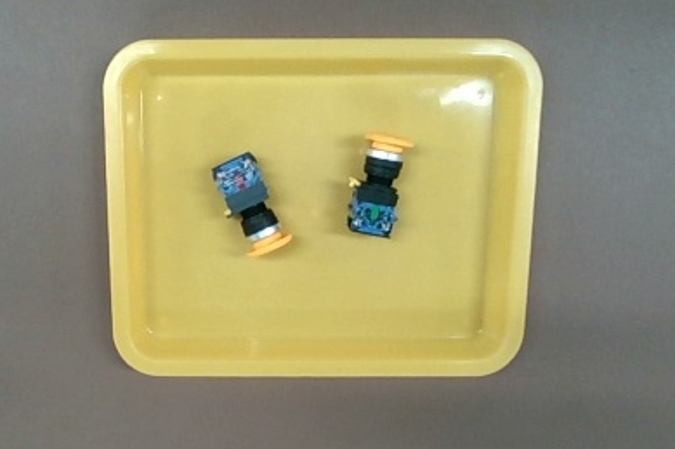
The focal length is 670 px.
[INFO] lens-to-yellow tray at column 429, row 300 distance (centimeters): 56.1
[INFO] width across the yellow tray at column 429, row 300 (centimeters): 32.9
